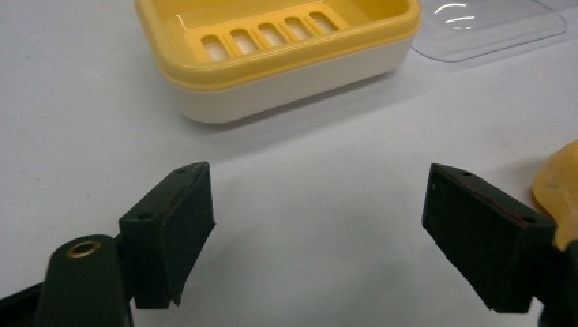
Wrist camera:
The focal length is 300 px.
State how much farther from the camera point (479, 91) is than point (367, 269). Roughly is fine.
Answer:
57 mm
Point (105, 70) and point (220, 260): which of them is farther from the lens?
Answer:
Point (105, 70)
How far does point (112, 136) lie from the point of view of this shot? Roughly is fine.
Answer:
137 mm
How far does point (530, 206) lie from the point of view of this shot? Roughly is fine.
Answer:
125 mm
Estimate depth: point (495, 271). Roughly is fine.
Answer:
68 mm
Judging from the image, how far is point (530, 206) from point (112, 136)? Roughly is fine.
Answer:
188 mm
